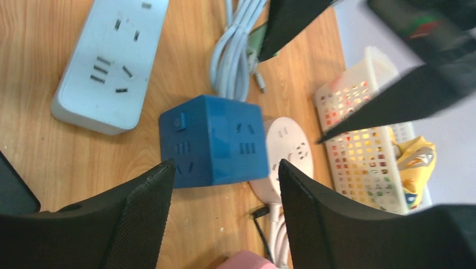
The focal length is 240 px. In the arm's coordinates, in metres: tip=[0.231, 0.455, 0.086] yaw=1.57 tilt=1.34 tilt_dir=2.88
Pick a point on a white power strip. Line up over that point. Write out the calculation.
White power strip: pixel (98, 101)
Going straight down, the gripper lands at: (221, 165)
Offset right in the picture ~ -0.067 m
Offset up in the picture ~ 0.031 m
Picture right, in the arm's axes = (cos(yaw), sin(yaw)) = (cos(1.57), sin(1.57)) = (0.001, 1.000)
Picture up, in the arm's axes = (-sin(yaw), cos(yaw)) = (-1.000, 0.001)
Move = offset right * picture right + offset up * picture up = -0.067 * (0.001, 1.000) + 0.031 * (-1.000, 0.001) = (-0.031, -0.067) m
Goal = tip + move = (0.231, 0.455) + (-0.031, -0.067) = (0.200, 0.388) m
Distance to move = sqrt((-0.031)**2 + (-0.067)**2) = 0.074 m
Already lined up (within 0.02 m)? 0.074 >= 0.02, so no
